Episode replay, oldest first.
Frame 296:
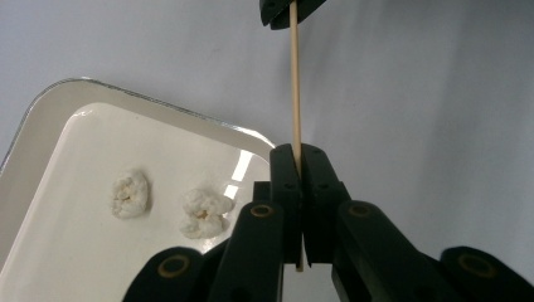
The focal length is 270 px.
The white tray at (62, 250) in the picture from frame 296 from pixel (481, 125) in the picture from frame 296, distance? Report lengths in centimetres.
Roughly 23.4 cm in a straight line.
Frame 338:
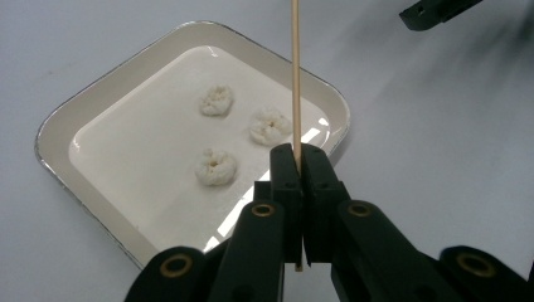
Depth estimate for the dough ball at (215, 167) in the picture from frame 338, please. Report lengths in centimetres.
Roughly 15.7 cm from the viewpoint.
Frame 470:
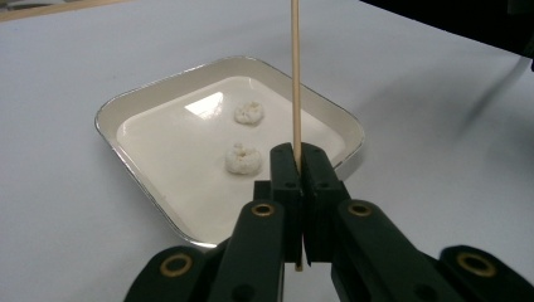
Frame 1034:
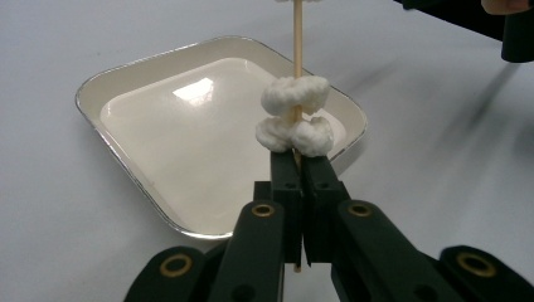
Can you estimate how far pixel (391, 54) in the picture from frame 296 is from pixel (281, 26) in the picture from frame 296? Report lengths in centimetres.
The distance is about 6.6 cm.
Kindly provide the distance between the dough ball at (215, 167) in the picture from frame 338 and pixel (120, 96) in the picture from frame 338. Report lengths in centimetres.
That's roughly 9.6 cm.
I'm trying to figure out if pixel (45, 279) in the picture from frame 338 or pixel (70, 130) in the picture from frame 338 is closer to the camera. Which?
Pixel (45, 279) in the picture from frame 338 is closest.
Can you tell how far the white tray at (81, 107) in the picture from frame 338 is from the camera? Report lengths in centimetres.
It's about 17.8 cm away.
